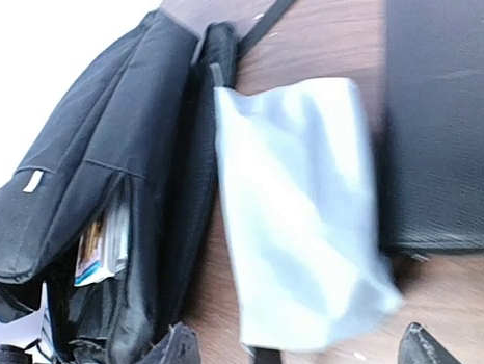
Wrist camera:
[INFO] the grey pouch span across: 9.0 cm
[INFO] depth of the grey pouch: 19.3 cm
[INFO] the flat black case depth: 19.2 cm
